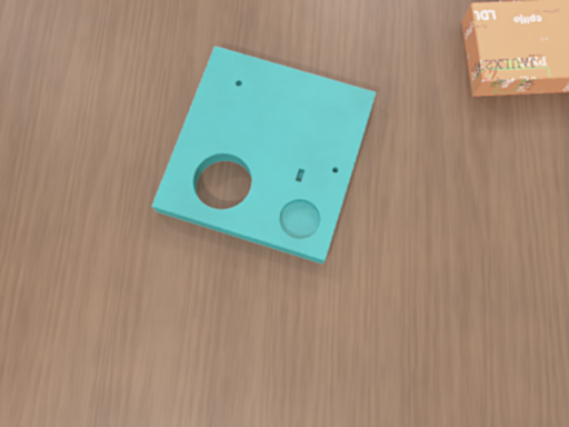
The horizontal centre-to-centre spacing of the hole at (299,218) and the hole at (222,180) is 5.6 cm.
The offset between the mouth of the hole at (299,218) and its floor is 0.6 cm.
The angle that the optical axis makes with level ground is 75 degrees.
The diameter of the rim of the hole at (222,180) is 3.8 cm.
